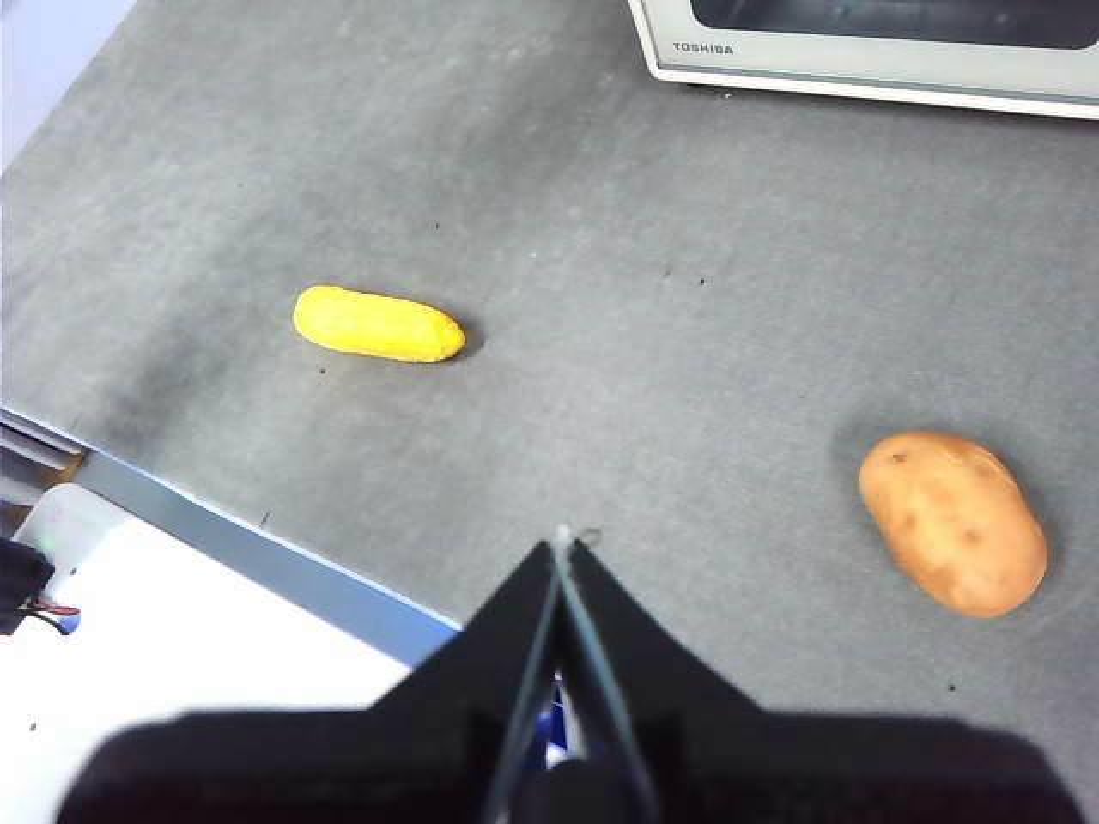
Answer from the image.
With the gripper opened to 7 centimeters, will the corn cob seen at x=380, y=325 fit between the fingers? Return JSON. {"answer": true}
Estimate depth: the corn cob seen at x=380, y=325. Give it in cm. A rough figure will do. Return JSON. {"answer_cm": 51}
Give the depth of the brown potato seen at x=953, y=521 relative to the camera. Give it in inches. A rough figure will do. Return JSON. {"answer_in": 13}
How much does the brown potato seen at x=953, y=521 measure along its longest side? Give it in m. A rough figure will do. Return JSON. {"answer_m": 0.09}
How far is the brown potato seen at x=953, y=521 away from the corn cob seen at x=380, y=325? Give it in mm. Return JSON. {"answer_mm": 355}
